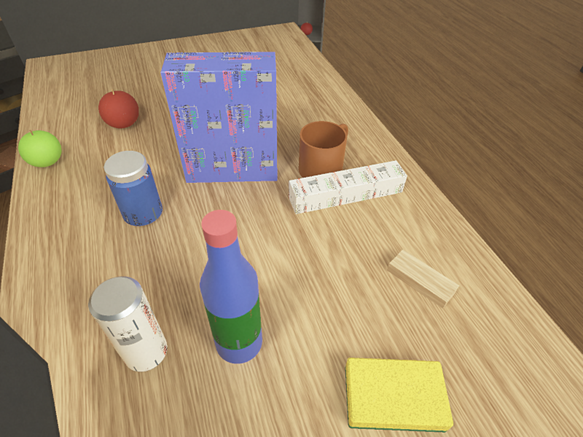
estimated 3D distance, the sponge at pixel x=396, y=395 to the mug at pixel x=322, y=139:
0.452 metres
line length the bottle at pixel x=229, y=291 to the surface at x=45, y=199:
0.469 metres
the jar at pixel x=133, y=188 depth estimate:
0.594 metres
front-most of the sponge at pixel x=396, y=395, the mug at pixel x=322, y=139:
the sponge
